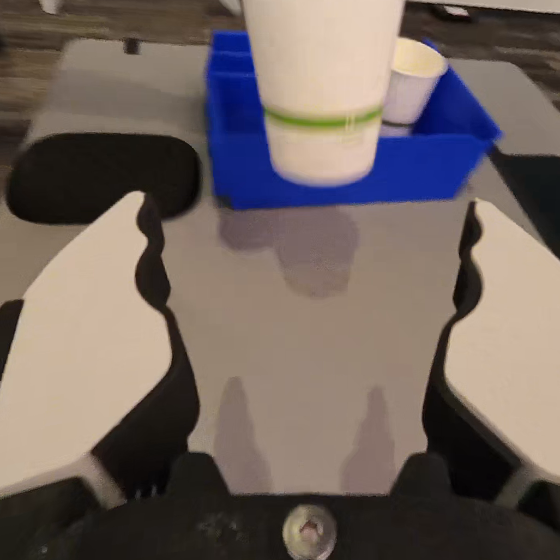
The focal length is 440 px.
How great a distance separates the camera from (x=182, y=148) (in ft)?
1.626

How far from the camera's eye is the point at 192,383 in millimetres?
82

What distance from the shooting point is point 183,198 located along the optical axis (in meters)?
0.453

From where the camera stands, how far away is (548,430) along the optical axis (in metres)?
0.064

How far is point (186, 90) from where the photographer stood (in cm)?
59.3

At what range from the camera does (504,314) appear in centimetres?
8.1

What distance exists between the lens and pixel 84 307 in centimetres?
8.7

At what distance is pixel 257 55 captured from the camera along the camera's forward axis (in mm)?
203
